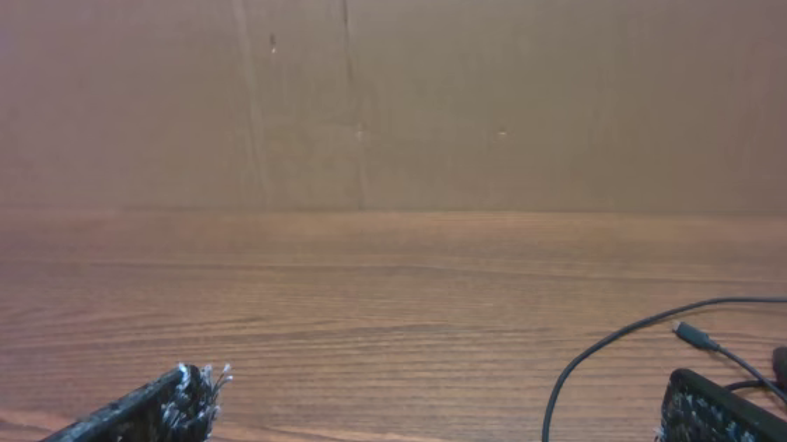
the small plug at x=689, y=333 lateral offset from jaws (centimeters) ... right by 20.5
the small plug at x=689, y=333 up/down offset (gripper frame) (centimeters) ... down by 17.0
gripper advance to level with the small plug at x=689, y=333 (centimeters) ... 23.7
